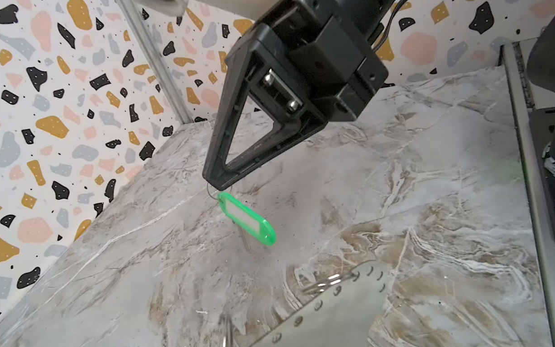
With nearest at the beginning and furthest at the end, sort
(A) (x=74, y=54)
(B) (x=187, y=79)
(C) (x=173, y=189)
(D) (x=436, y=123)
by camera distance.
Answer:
(D) (x=436, y=123), (C) (x=173, y=189), (A) (x=74, y=54), (B) (x=187, y=79)

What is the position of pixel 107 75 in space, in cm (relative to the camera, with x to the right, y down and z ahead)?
(-41.4, -22.2, 70.5)

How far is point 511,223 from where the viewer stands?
33.8 centimetres

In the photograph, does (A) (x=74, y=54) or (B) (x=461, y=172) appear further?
(A) (x=74, y=54)

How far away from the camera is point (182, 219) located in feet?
1.67

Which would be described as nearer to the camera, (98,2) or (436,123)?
(436,123)

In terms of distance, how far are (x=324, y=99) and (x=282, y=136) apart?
35 mm

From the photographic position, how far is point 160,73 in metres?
0.84

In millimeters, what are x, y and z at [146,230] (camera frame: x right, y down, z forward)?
(-239, 97, 514)

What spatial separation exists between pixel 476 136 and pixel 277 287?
32.6cm

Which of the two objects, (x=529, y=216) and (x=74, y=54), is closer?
(x=529, y=216)

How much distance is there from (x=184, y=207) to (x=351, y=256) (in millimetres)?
310

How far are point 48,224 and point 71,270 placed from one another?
0.14 meters

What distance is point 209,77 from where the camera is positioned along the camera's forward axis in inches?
32.53

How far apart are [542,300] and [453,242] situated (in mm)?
78

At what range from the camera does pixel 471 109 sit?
50.5 centimetres

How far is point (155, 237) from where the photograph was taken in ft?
1.61

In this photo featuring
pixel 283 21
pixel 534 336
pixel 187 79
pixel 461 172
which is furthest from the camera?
pixel 187 79

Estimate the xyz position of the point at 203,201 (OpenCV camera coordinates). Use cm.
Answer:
(-13.7, 4.8, 53.1)

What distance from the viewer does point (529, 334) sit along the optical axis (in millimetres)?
257

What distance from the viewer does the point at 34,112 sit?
556mm

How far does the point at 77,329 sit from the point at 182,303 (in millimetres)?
169

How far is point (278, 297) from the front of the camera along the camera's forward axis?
13.23 inches
